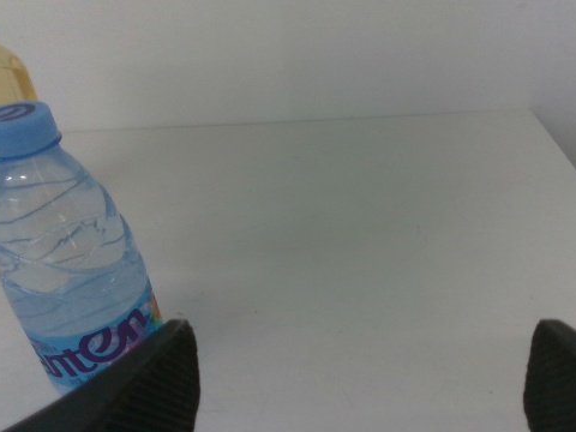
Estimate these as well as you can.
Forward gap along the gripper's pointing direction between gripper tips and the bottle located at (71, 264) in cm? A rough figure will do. 12
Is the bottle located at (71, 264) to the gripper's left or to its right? left
